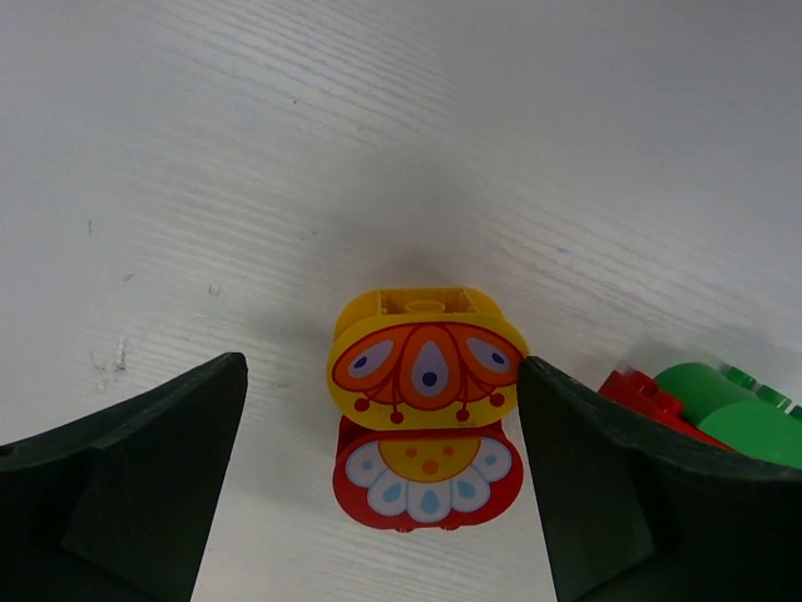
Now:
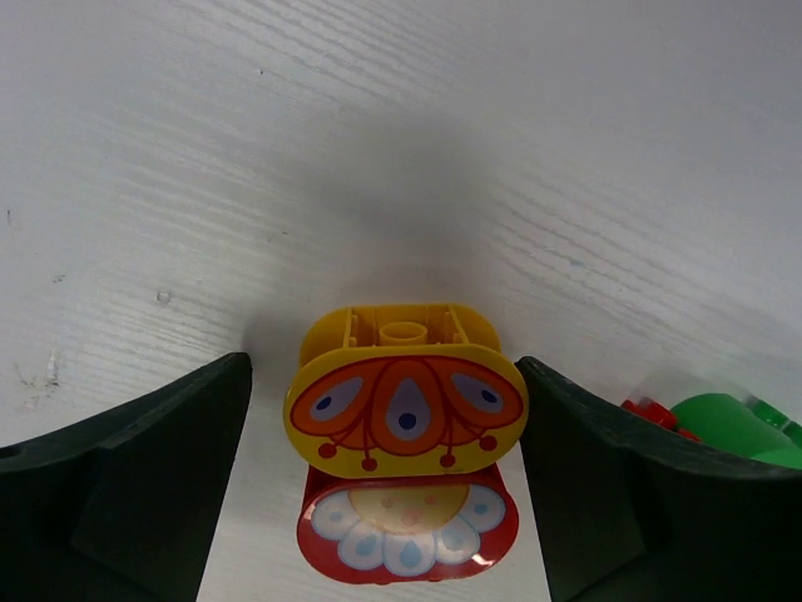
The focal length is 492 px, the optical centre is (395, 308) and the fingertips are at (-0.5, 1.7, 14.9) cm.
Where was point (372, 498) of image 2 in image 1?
[398, 448]
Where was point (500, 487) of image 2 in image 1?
[507, 440]
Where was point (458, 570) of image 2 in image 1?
[471, 516]
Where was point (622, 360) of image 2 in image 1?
[607, 334]
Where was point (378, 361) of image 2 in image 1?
[406, 326]
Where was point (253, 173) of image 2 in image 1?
[289, 185]
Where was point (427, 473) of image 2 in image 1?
[445, 426]
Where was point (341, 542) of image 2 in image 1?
[370, 489]
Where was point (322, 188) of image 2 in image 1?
[345, 195]
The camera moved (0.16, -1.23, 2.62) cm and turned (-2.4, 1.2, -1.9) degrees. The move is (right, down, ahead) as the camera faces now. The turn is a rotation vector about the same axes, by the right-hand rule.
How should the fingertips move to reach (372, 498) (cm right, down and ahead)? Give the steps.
In image 1: (398, 448)
Lens distortion: small
With the camera's turn undone = (398, 448) rotated by (2.4, -1.2, 1.9) degrees = (383, 426)
Shift in y = 426 - 498 = -72 px
Pixels from centre = 426 - 308 = 118 px
Depth = (focal length * move down - pixels from centre * move ahead) / shift = (492 * (-1.23) - 118 * 2.62) / (-72) = (-605.16 - 309.16) / (-72) = -914.32 / (-72) = 12.7 cm
Right of the camera = (x - centre x) * depth / focal length = (372 - 395) * 12.7 / 492 = -0.6 cm
Down from the camera = (y - centre y) * depth / focal length = (498 - 308) * 12.7 / 492 = 4.9 cm
Offset = (right, down, depth) - fingertips = (-0.6, 4.9, 12.7) - (-0.5, 1.7, 14.9) = (-0.1, 3.2, -2.2) cm
Is that point where the fingertips would close? maybe
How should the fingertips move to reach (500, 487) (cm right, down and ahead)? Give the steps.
In image 1: (507, 440)
Lens distortion: small
With the camera's turn undone = (507, 440) rotated by (2.4, -1.2, 1.9) degrees = (491, 421)
Shift in y = 421 - 487 = -66 px
Pixels from centre = 421 - 308 = 113 px
Depth = (focal length * move down - pixels from centre * move ahead) / shift = (492 * (-1.23) - 113 * 2.62) / (-66) = (-605.16 - 296.06) / (-66) = -901.22 / (-66) = 13.7 cm
Right of the camera = (x - centre x) * depth / focal length = (500 - 395) * 13.7 / 492 = 2.9 cm
Down from the camera = (y - centre y) * depth / focal length = (487 - 308) * 13.7 / 492 = 5.0 cm
Offset = (right, down, depth) - fingertips = (2.9, 5.0, 13.7) - (-0.5, 1.7, 14.9) = (3.4, 3.3, -1.2) cm
Is that point where the fingertips would close? maybe
